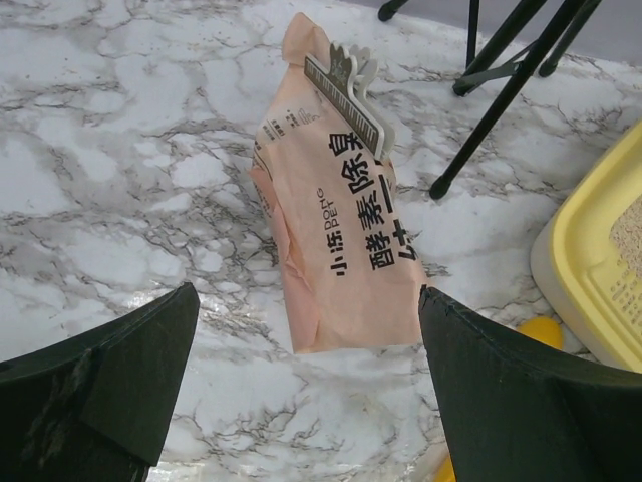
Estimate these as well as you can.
<question>So which is further, pixel x=437, y=331 or pixel x=556, y=250?</question>
<answer>pixel x=556, y=250</answer>
<question>Say which is more distant from the camera: pixel x=392, y=266 or pixel x=361, y=425.</question>
<answer>pixel x=361, y=425</answer>
<question>need distance pixel x=437, y=331 to pixel x=48, y=420
Measure in centimetres.</question>
<answer>10.5</answer>
<question>How far into the scene is pixel x=48, y=420, counting from the camera? Measure in centimetres.</question>
<answer>7.0</answer>
<question>Would pixel x=565, y=255 be more than 30 cm from the camera in this shot?</question>
<answer>Yes.</answer>
